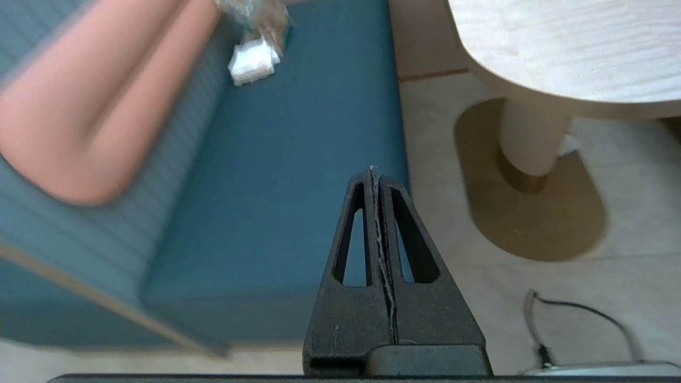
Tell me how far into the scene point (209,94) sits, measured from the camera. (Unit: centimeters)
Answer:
96.2 centimeters from the camera.
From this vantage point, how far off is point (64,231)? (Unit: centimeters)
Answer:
51.8 centimeters from the camera.
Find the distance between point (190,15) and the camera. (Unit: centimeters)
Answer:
Point (190,15) sits about 87.7 centimeters away.
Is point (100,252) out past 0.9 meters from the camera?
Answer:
no
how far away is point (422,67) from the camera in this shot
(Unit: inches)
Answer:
Close to 64.2 inches.
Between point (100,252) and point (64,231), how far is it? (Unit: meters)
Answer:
I'd say 0.068 meters.
